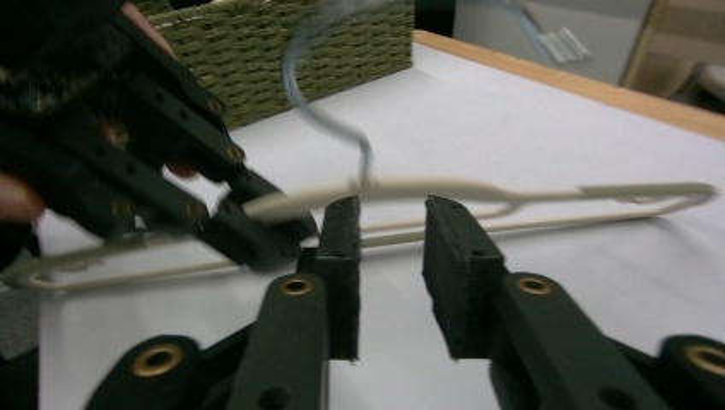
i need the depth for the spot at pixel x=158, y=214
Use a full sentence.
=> From the look of it, the spot at pixel x=158, y=214 is 5.2 inches from the camera.
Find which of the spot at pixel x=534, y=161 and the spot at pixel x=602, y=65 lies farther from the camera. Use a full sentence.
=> Comparing the spot at pixel x=534, y=161 with the spot at pixel x=602, y=65, the object at greater depth is the spot at pixel x=602, y=65.
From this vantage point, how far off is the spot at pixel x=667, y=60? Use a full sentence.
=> The picture puts the spot at pixel x=667, y=60 at a depth of 51.3 inches.
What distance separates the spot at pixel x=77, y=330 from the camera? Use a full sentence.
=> The estimated depth of the spot at pixel x=77, y=330 from the camera is 8.5 inches.
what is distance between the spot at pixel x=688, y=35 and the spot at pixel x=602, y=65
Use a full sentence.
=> The spot at pixel x=688, y=35 and the spot at pixel x=602, y=65 are 8.9 inches apart.
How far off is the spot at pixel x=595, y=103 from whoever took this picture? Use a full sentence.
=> The z-distance from the camera to the spot at pixel x=595, y=103 is 14.6 inches.
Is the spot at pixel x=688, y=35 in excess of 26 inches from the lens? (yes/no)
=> yes
